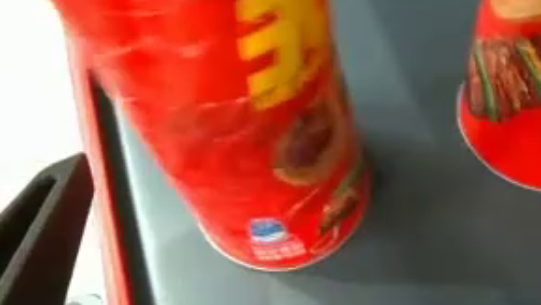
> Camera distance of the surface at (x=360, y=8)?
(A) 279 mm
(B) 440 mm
A
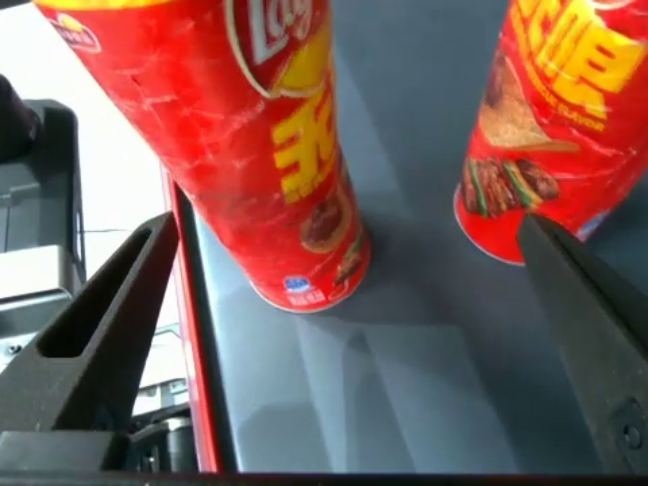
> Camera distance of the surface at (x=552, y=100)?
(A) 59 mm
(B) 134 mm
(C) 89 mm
B
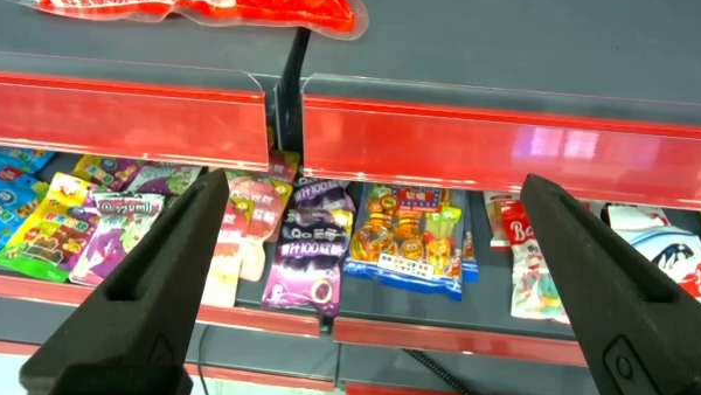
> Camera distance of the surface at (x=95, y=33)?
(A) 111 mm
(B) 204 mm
B
